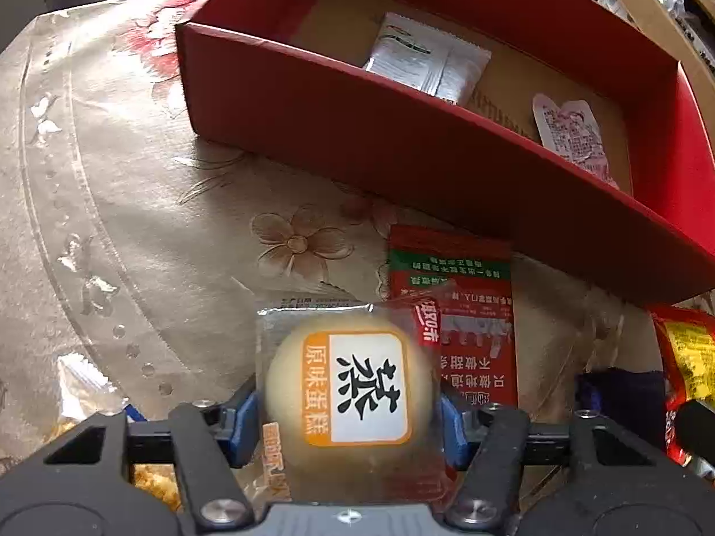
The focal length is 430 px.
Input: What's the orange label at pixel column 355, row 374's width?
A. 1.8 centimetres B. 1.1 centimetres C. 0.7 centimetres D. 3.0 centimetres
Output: D
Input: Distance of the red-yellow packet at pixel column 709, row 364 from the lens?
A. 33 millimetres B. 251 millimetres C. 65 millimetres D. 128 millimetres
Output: D
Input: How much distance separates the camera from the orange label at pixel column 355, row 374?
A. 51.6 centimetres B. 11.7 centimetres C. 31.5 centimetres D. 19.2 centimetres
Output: B
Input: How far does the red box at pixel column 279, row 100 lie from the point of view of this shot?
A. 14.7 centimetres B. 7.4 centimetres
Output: A
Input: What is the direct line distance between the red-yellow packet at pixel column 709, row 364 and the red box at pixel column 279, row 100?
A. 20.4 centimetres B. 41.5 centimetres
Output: A
